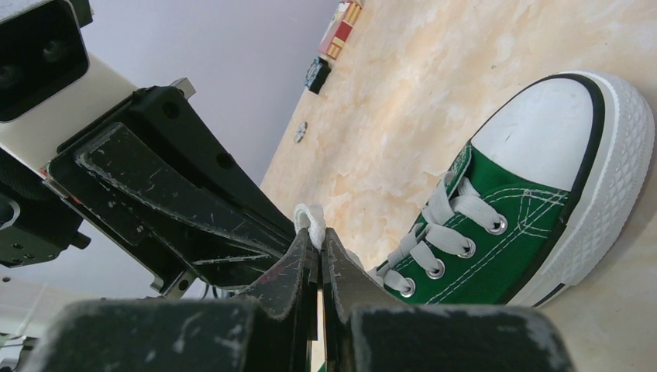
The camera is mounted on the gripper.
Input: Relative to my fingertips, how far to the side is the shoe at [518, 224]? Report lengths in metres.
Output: For the shoe at [518, 224]: 0.087 m right.
